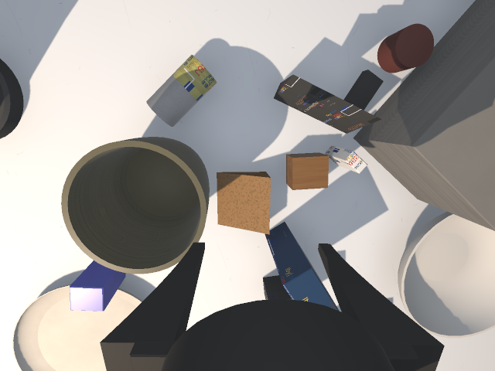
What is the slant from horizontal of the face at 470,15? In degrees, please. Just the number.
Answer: 90
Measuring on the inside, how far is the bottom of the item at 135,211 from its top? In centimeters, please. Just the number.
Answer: 9.9
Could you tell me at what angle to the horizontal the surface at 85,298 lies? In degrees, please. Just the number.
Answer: 0
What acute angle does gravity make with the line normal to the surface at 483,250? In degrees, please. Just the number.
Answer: 30
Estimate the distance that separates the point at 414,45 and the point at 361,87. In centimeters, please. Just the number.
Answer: 5.6
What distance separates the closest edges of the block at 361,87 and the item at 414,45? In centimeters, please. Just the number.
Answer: 1.4
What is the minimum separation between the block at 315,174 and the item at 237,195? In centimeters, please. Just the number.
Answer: 2.3
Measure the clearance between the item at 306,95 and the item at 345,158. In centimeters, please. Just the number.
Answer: 1.8
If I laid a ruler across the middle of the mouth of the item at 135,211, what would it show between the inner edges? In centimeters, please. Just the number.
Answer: 9.1
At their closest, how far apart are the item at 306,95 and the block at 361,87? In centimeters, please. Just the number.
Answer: 0.9
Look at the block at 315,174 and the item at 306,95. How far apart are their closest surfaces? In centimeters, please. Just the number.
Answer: 3.1
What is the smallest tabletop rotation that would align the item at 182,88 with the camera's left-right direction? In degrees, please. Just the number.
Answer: 43
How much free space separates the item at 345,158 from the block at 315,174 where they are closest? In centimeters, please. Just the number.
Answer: 0.6
